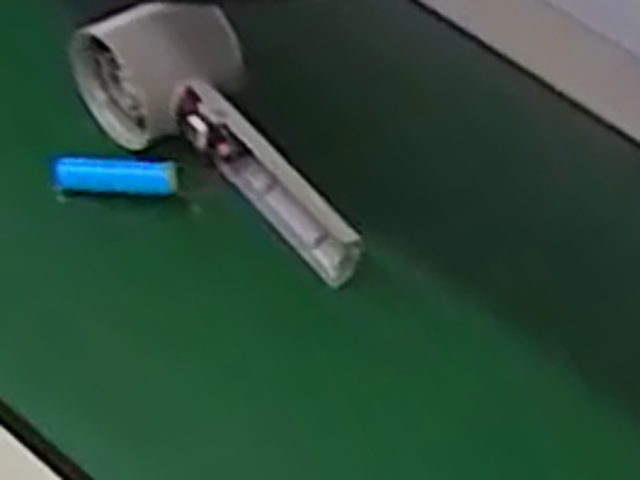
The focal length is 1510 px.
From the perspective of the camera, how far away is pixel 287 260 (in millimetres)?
643

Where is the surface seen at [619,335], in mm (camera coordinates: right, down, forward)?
(126, 40, 631)

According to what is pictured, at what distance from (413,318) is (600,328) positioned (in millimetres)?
79

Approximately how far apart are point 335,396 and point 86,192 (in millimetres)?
138

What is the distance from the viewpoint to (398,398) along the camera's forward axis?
0.636 metres

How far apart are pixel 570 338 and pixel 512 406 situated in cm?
3.8

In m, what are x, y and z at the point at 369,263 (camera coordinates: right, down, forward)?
(0.021, 0.010, 0.637)

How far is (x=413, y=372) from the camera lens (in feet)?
2.083

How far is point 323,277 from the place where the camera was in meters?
0.638

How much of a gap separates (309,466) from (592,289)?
14.2 cm

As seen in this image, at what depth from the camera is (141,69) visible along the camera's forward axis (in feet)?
2.125

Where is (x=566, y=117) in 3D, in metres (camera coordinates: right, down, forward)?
(0.113, -0.056, 0.689)

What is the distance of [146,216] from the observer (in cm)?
65.2

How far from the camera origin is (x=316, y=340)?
25.14 inches

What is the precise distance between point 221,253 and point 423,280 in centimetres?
8.6

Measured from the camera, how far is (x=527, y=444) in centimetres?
63.3

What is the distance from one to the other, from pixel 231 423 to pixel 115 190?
0.111m

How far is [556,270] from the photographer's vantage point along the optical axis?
638 mm
